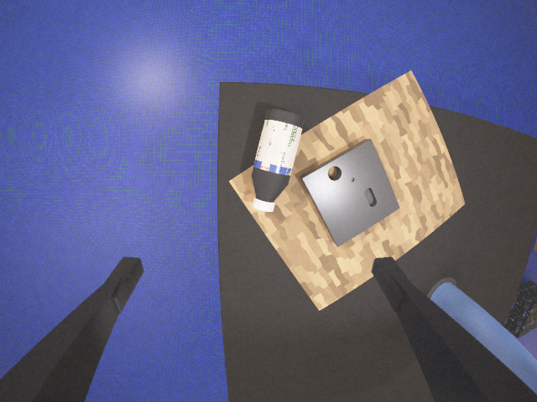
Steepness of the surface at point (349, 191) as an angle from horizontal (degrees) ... 0
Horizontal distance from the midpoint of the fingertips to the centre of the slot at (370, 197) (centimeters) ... 18.5
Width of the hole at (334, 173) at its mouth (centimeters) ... 2.1
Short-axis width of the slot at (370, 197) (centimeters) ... 1.4
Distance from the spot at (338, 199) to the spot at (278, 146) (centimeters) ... 12.4
